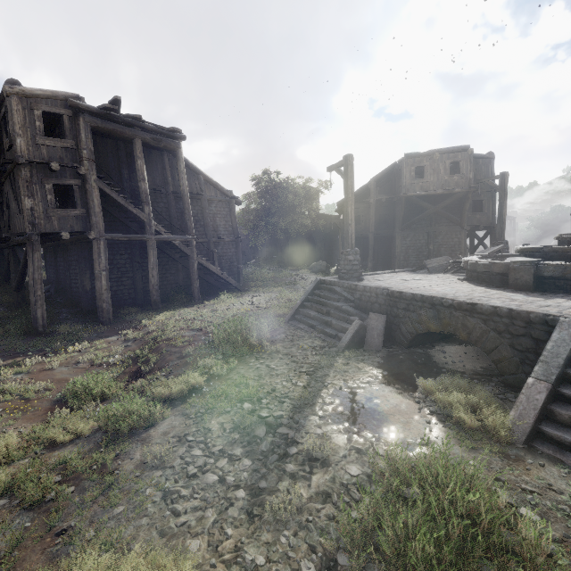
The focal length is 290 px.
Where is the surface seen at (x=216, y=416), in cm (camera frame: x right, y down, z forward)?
(-124, 234, 511)

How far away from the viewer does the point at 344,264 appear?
37.1 ft

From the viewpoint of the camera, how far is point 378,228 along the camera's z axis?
2747 cm

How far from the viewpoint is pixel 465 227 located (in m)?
23.1

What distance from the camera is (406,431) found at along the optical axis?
4.54m

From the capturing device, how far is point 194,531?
3.09 meters

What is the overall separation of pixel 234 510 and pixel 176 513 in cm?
67

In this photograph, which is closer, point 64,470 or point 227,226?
point 64,470

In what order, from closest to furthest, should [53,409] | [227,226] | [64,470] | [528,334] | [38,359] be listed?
[64,470]
[528,334]
[53,409]
[38,359]
[227,226]

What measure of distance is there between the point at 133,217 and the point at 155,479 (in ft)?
47.5

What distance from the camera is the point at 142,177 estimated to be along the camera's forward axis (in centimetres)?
1416

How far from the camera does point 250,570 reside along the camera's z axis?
269 cm

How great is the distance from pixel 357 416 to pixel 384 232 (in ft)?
81.6

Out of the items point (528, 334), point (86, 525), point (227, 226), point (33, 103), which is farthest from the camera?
point (227, 226)

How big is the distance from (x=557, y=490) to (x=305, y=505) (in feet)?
9.79

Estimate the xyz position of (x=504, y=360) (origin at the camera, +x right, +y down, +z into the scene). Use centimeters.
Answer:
(433, 149, 564)

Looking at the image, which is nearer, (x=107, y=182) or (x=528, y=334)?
(x=528, y=334)

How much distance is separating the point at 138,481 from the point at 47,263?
68.3 ft

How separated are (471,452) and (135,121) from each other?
674 inches

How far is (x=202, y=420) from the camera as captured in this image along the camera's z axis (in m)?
5.08

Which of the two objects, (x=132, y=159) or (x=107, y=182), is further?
(x=132, y=159)

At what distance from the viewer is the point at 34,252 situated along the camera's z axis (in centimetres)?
1121

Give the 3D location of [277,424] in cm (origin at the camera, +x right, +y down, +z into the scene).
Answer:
(-14, 236, 486)
